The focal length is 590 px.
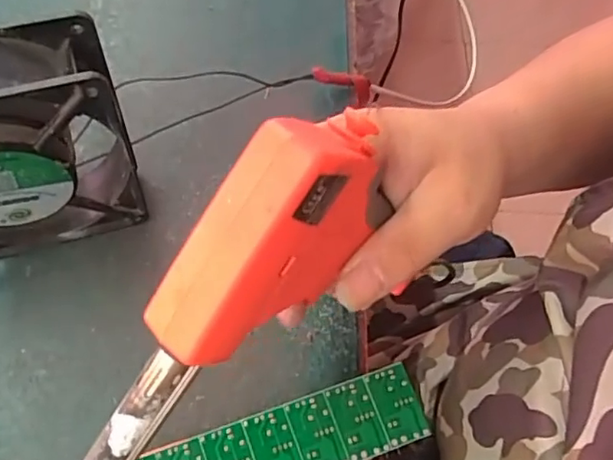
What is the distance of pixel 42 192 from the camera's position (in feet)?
0.92

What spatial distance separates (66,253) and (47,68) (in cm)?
11.4

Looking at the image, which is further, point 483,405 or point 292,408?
point 483,405

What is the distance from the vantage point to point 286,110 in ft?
1.28

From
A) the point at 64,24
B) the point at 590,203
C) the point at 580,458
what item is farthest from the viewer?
the point at 590,203

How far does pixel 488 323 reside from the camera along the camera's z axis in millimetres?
367

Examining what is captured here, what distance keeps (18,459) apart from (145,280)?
4.27 inches

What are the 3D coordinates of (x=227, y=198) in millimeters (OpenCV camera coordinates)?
(-25, -10, 182)

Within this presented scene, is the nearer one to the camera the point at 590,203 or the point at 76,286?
the point at 590,203

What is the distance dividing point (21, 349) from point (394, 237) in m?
0.20

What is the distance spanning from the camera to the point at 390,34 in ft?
4.29

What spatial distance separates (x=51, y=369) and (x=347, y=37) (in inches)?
11.29

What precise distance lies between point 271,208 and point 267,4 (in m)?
0.29

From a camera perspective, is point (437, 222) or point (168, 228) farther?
point (168, 228)

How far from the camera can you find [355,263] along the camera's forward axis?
22.5 cm

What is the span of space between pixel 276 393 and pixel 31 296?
5.64 inches

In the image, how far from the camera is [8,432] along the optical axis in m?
0.27

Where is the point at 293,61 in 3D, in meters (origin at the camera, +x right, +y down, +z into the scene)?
(-0.010, -0.114, 0.410)

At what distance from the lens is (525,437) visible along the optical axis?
284 millimetres

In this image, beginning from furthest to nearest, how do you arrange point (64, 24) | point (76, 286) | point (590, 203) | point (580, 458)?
point (76, 286), point (590, 203), point (64, 24), point (580, 458)

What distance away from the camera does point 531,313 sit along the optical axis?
0.34 m

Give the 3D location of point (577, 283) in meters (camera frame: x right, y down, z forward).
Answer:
(0.129, 0.026, 0.288)

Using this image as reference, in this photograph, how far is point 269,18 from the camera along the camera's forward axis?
16.65 inches
